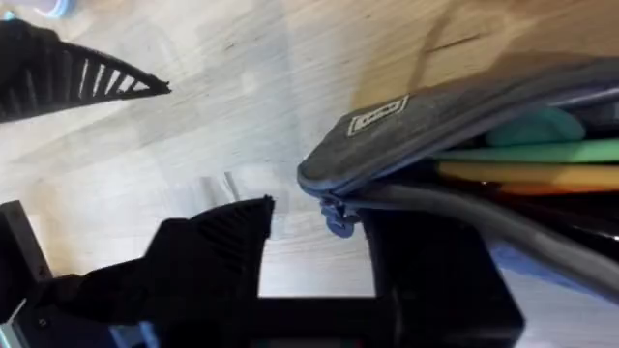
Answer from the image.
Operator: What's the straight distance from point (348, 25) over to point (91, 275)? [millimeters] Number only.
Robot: 229
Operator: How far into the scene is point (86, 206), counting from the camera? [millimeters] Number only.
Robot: 491
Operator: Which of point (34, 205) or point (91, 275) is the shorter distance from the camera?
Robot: point (91, 275)
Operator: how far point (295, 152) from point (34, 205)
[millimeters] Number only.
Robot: 526
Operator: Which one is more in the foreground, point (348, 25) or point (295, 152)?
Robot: point (348, 25)
